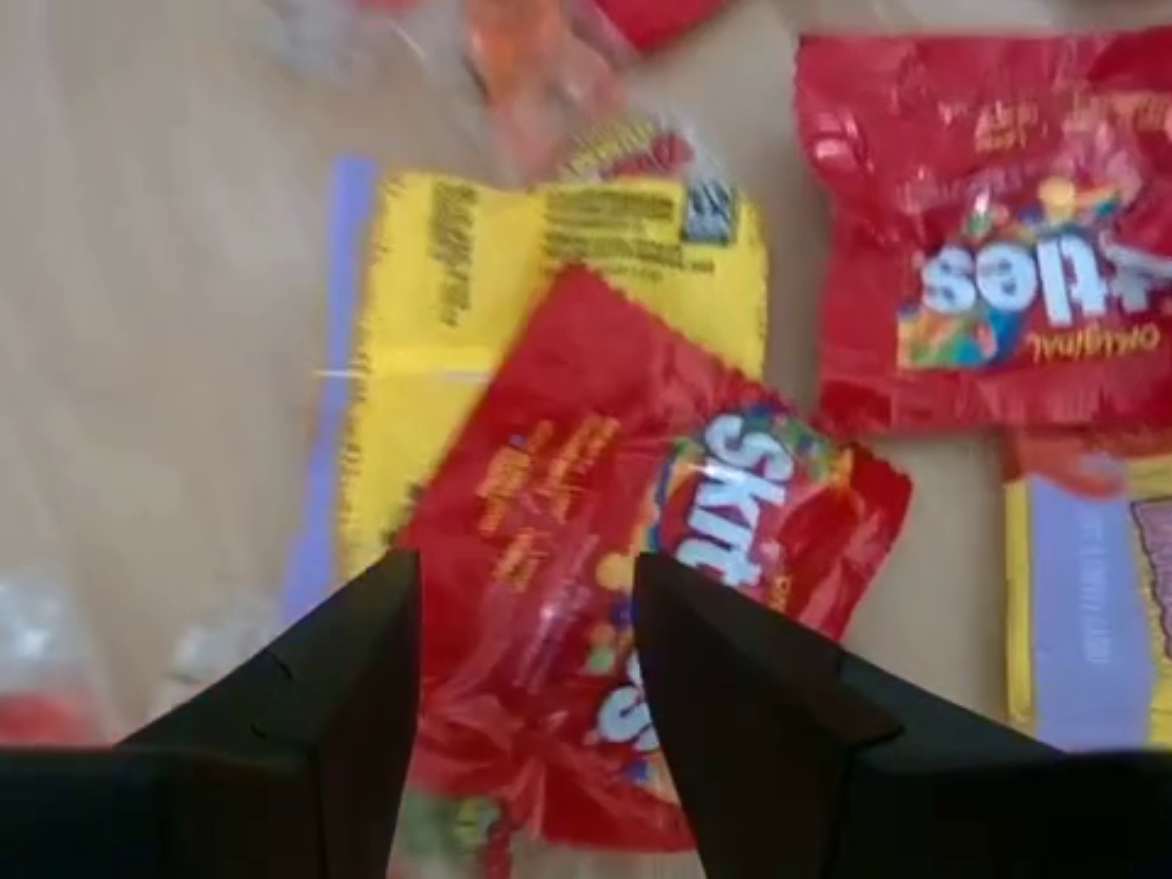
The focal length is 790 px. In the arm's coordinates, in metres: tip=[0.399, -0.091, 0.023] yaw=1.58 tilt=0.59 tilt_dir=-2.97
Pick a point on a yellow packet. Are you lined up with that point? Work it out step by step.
Yellow packet: at (1124, 499)
Going straight down, the gripper lands at: (544, 588)
Error right in the picture ≈ 0.088 m
Error up in the picture ≈ 0.013 m
Picture right, in the arm's axes = (cos(yaw), sin(yaw)) = (cos(1.58), sin(1.58)) = (-0.009, 1.000)
Picture up, in the arm's axes = (-sin(yaw), cos(yaw)) = (-1.000, -0.009)
Move = error right × picture right + error up × picture up = 0.088 × (-0.009, 1.000) + 0.013 × (-1.000, -0.009) = (-0.014, 0.088) m
New position = tip + move = (0.399, -0.091) + (-0.014, 0.088) = (0.385, -0.003) m
Distance to move = √((-0.014)² + 0.088²) = 0.089 m
Lined up (within 0.02 m)? 0.089 ≥ 0.02, so no
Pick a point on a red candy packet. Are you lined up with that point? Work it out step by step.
Red candy packet: at (628, 452)
Going straight down, the gripper lands at: (544, 588)
Error right in the picture ≈ 0.013 m
Error up in the picture ≈ 0.021 m
Picture right, in the arm's axes = (cos(yaw), sin(yaw)) = (cos(1.58), sin(1.58)) = (-0.009, 1.000)
Picture up, in the arm's axes = (-sin(yaw), cos(yaw)) = (-1.000, -0.009)
Move = error right × picture right + error up × picture up = 0.013 × (-0.009, 1.000) + 0.021 × (-1.000, -0.009) = (-0.021, 0.013) m
New position = tip + move = (0.399, -0.091) + (-0.021, 0.013) = (0.378, -0.078) m
Distance to move = √((-0.021)² + 0.013²) = 0.025 m
Lined up (within 0.02 m)? 0.025 ≥ 0.02, so no
